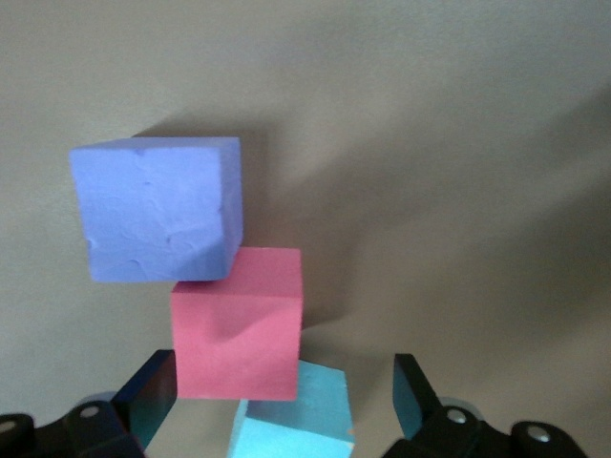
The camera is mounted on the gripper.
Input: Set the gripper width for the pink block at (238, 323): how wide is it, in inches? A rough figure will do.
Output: About 2 in
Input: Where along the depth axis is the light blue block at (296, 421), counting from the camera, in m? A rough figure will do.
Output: About 0.20 m
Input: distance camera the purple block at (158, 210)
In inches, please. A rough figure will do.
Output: About 6 in
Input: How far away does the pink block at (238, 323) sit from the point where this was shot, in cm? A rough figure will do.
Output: About 17 cm
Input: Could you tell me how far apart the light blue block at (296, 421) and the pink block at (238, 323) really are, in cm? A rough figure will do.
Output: About 7 cm
